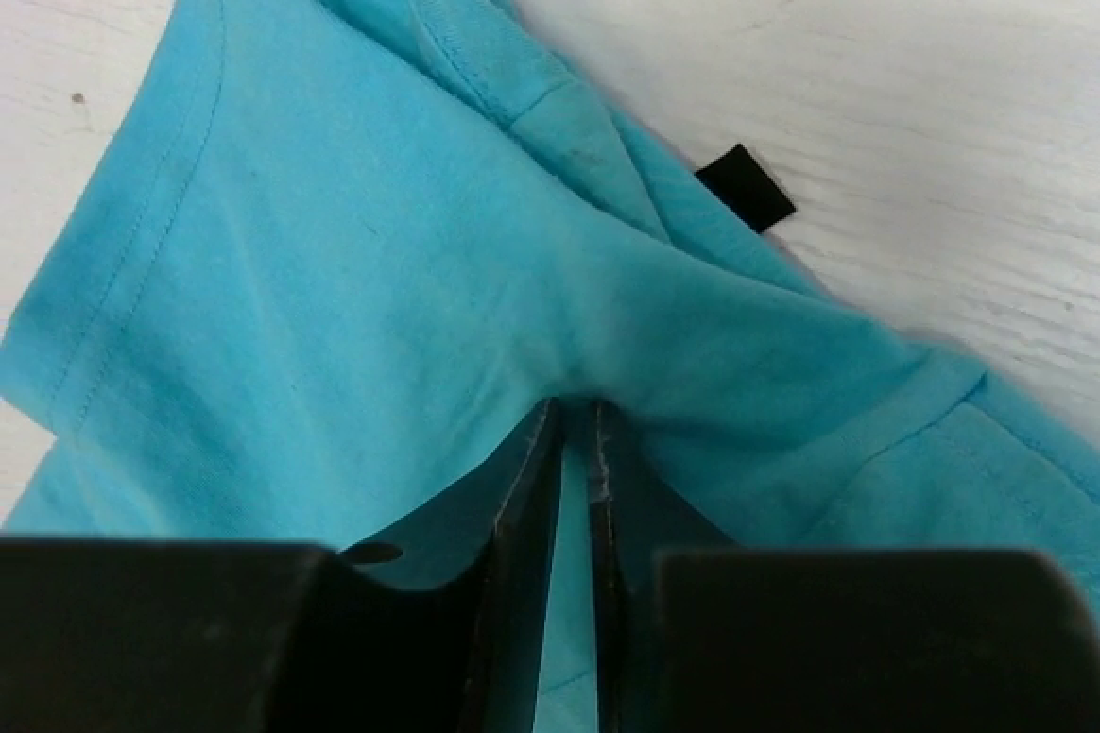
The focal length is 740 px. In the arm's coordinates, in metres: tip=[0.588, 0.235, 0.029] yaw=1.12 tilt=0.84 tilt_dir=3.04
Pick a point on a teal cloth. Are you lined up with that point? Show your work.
Teal cloth: pixel (367, 229)
Where the gripper would land if lowered vertically: (574, 418)
Offset right in the picture ≈ -0.045 m
Offset up in the picture ≈ 0.038 m
Picture right, in the arm's axes = (cos(yaw), sin(yaw)) = (cos(1.12), sin(1.12)) = (0.436, 0.900)
Picture up, in the arm's axes = (-sin(yaw), cos(yaw)) = (-0.900, 0.436)
Move = offset right · picture right + offset up · picture up = -0.045 · (0.436, 0.900) + 0.038 · (-0.900, 0.436) = (-0.054, -0.024) m
New position = tip + move = (0.588, 0.235) + (-0.054, -0.024) = (0.534, 0.211) m
Distance to move = √((-0.054)² + (-0.024)²) = 0.059 m
Lined up (within 0.02 m)? 0.059 ≥ 0.02, so no
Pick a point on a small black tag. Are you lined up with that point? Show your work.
Small black tag: pixel (732, 178)
Where the gripper would land if lowered vertically: (574, 418)
Offset right in the picture ≈ 0.031 m
Offset up in the picture ≈ 0.047 m
Picture right, in the arm's axes = (cos(yaw), sin(yaw)) = (cos(1.12), sin(1.12)) = (0.436, 0.900)
Picture up, in the arm's axes = (-sin(yaw), cos(yaw)) = (-0.900, 0.436)
Move = offset right · picture right + offset up · picture up = 0.031 · (0.436, 0.900) + 0.047 · (-0.900, 0.436) = (-0.029, 0.048) m
New position = tip + move = (0.588, 0.235) + (-0.029, 0.048) = (0.559, 0.283) m
Distance to move = √((-0.029)² + 0.048²) = 0.056 m
Lined up (within 0.02 m)? 0.056 ≥ 0.02, so no
